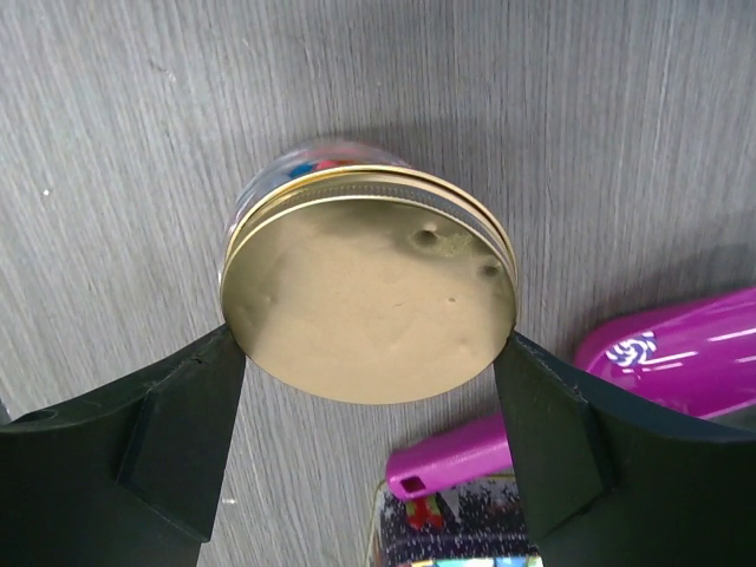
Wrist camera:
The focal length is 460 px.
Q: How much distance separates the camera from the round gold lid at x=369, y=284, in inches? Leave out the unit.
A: 4.7
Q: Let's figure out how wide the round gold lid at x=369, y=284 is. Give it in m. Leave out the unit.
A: 0.077
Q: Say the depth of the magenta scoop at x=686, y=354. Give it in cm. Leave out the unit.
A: 23.6
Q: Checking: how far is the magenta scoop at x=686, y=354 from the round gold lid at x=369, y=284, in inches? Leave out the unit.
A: 8.0
